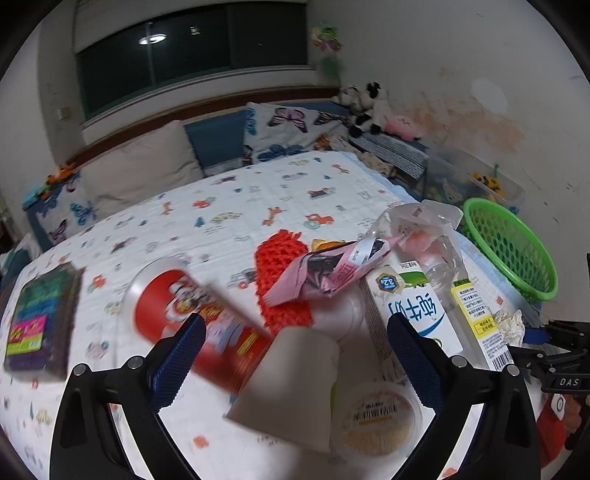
From the viewpoint of this photo, point (440, 164) is 71.8 cm away.
The estimated depth of point (221, 187) from the camera is 43.8 cm.
The distance from the camera to point (148, 177) is 83.9 cm.
The estimated depth of point (367, 75) from the camera is 112.9 cm.
How much farther point (136, 253) is than point (306, 332) from the camera: 14.9 cm.
